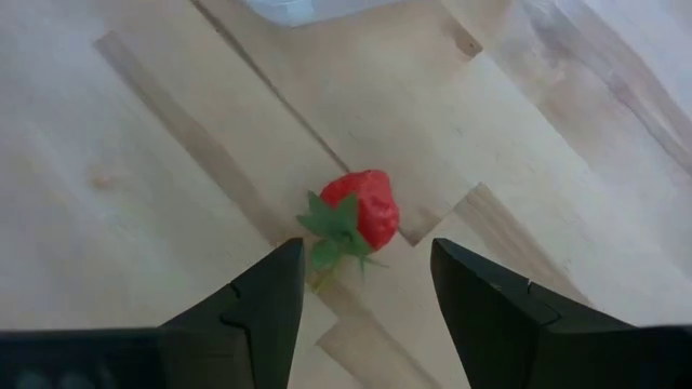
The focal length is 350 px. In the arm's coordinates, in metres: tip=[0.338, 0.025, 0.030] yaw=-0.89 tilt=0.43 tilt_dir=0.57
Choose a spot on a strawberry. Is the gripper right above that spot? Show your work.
Strawberry: at (362, 212)
Spot straight below the gripper: (370, 248)
Error right in the picture ≈ -0.004 m
Error up in the picture ≈ 0.013 m
Picture right, in the arm's axes = (cos(yaw), sin(yaw)) = (cos(-0.89), sin(-0.89)) = (0.629, -0.777)
Picture up, in the arm's axes = (-sin(yaw), cos(yaw)) = (0.777, 0.629)
Move = error right · picture right + error up · picture up = -0.004 · (0.629, -0.777) + 0.013 · (0.777, 0.629) = (0.008, 0.011) m
Goal = tip + move = (0.338, 0.025) + (0.008, 0.011) = (0.346, 0.036) m
Length of the move = √(0.008² + 0.011²) = 0.014 m
Lined up (within 0.02 m)? 0.014 < 0.02, so yes
